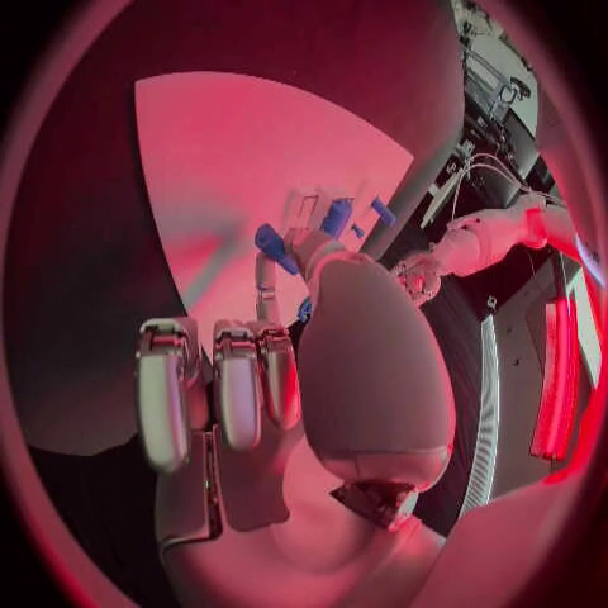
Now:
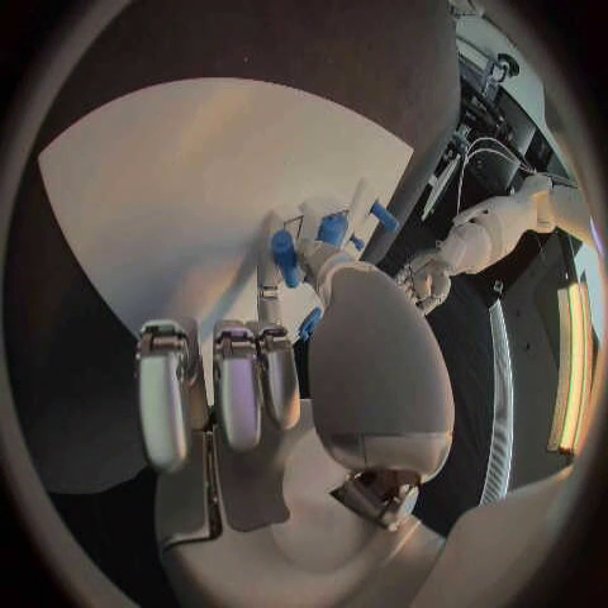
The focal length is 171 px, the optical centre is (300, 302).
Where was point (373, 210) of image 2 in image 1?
[374, 205]
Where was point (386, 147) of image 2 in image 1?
[389, 152]
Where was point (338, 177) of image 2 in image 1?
[347, 173]
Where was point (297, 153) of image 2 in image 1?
[318, 148]
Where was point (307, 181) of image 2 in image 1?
[322, 171]
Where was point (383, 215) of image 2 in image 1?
[383, 212]
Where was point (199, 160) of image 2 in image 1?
[250, 139]
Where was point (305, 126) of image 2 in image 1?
[326, 128]
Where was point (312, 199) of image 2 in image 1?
[324, 184]
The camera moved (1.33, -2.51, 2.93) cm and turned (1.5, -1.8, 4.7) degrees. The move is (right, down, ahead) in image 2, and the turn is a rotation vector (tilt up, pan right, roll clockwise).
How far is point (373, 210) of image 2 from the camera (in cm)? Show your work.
Same point in image 1: (374, 205)
Lens distortion: too large to triangulate
Depth ≈ 22.4 cm
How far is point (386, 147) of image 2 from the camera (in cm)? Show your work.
Same point in image 1: (389, 152)
Lens distortion: too large to triangulate
Depth ≈ 16.5 cm
